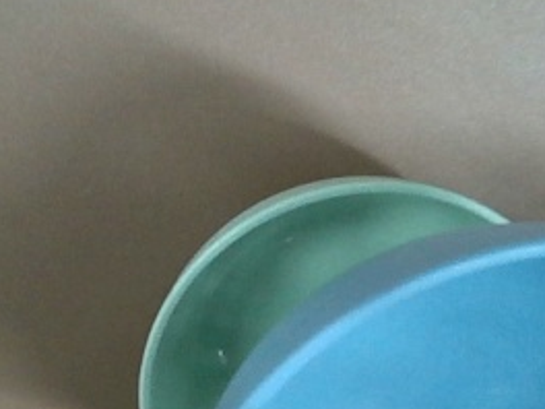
what depth is pixel 40,139 at
Pixel 40,139 has a depth from the camera of 26.2 centimeters.
How far apart, point to point, are pixel 354,29 and pixel 370,25?
The direct distance between pixel 354,29 and pixel 370,25 works out to 0.5 centimeters.
Can you tell how far pixel 100,211 is from the camera?
Pixel 100,211 appears at a camera distance of 27.1 centimeters.
Checking: how far is pixel 100,211 from pixel 40,139?
In the real scene, pixel 100,211 and pixel 40,139 are separated by 3.1 centimeters, point to point.
